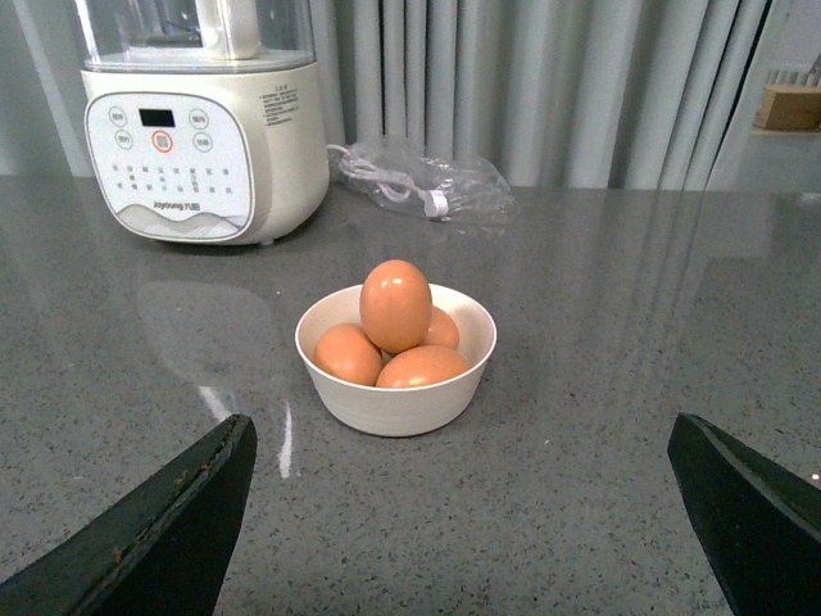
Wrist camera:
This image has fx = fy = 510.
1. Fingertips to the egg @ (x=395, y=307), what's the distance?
189 mm
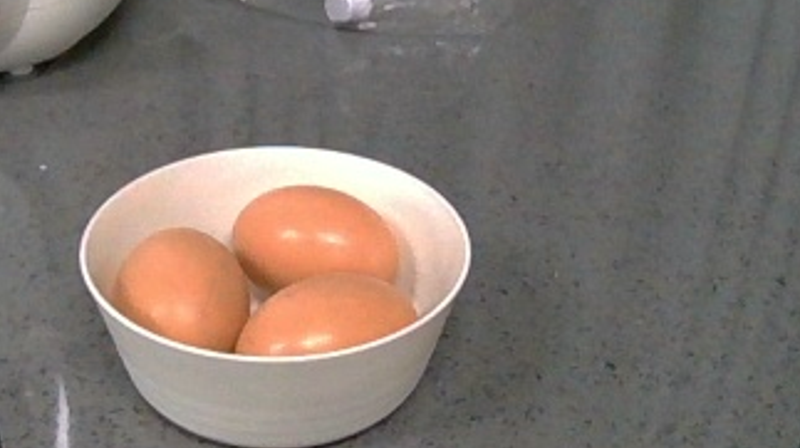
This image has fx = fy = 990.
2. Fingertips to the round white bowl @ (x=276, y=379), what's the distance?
164 mm
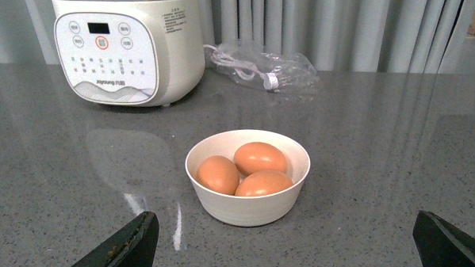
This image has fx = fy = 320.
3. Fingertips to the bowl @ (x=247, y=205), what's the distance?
164 mm
